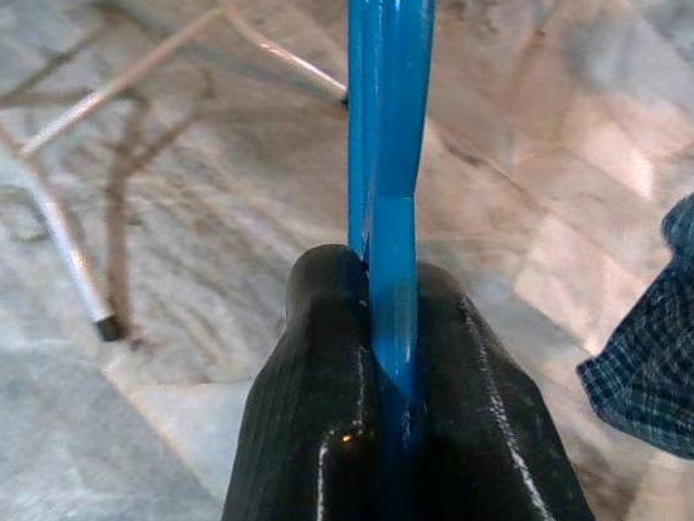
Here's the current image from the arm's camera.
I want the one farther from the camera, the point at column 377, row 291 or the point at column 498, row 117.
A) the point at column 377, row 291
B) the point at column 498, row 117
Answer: B
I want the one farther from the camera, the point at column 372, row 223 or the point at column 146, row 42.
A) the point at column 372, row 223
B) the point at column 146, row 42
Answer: B
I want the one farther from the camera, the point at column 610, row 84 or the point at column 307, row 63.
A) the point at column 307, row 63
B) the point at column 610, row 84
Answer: B
